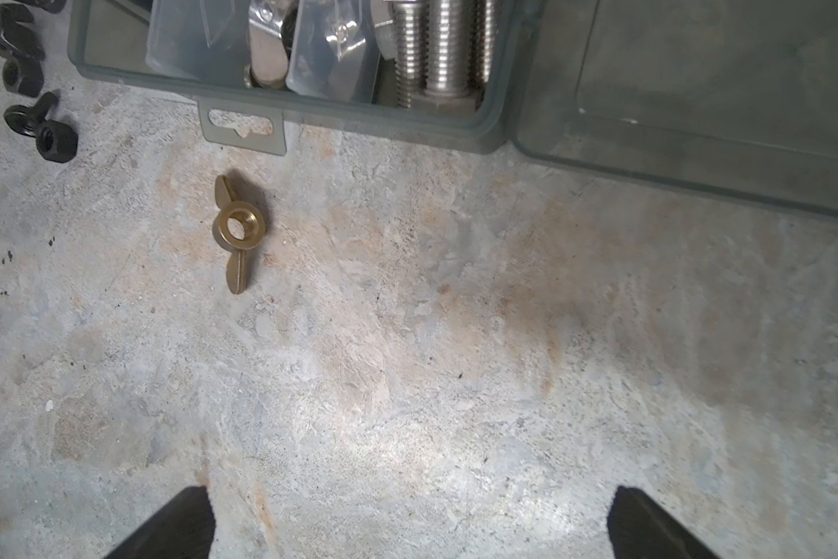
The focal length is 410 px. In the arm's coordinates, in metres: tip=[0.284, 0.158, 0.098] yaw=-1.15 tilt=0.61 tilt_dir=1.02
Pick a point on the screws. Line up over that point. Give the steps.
Screws: pixel (445, 11)
Going straight down, the gripper lands at: (477, 406)
Gap right in the picture ≈ -0.001 m
Gap up in the picture ≈ 0.131 m
Picture right, in the arm's axes = (cos(yaw), sin(yaw)) = (cos(-1.15), sin(-1.15)) = (0.408, -0.913)
Picture up, in the arm's axes = (-sin(yaw), cos(yaw)) = (0.913, 0.408)
Move = gap right × picture right + gap up × picture up = -0.001 × (0.408, -0.913) + 0.131 × (0.913, 0.408) = (0.119, 0.054) m
Goal = tip + move = (0.284, 0.158) + (0.119, 0.054) = (0.403, 0.212) m
Distance to move = √(0.119² + 0.054²) = 0.131 m
Already lined up (within 0.02 m)? 0.131 ≥ 0.02, so no
